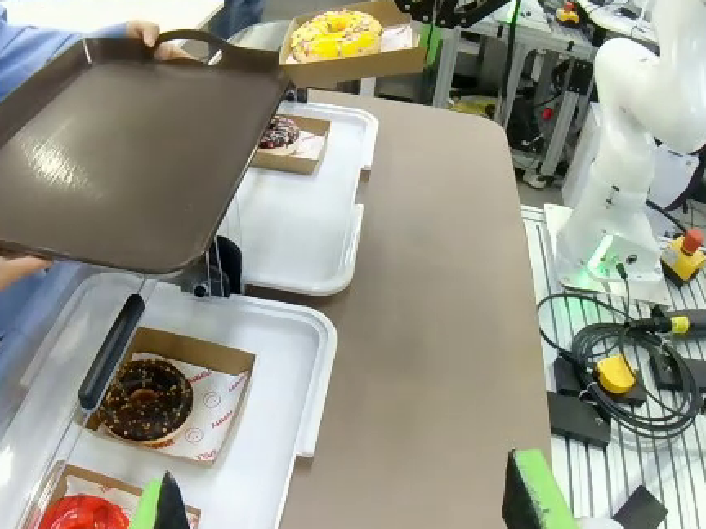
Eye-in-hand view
- camera range to the surface at (662, 492): 70.7cm.
- depth of the surface at (105, 294): 63.8cm.
- the surface at (391, 103) behind the surface at (576, 337) (depth): 20.5cm.
- measured depth of the surface at (61, 165): 48.0cm.
- the surface at (7, 255) depth estimate: 38.3cm.
- depth at the surface at (618, 276): 99.1cm.
